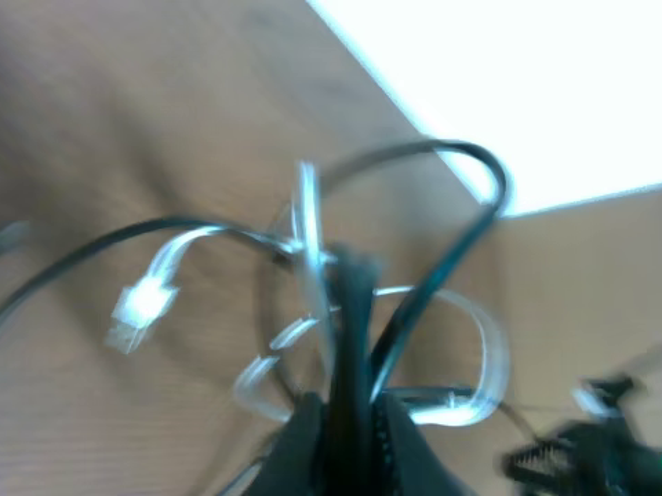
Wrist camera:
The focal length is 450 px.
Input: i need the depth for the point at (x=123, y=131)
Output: Approx. 24.8 cm.
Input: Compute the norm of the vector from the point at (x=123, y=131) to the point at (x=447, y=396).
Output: Approx. 49.0 cm.
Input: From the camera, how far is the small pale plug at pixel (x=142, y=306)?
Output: Approx. 24.4 cm.
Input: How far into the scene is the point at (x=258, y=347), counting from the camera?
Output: Approx. 31.4 cm.
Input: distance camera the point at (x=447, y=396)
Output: Approx. 57.2 cm.
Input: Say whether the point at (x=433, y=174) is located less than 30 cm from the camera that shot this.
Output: No.
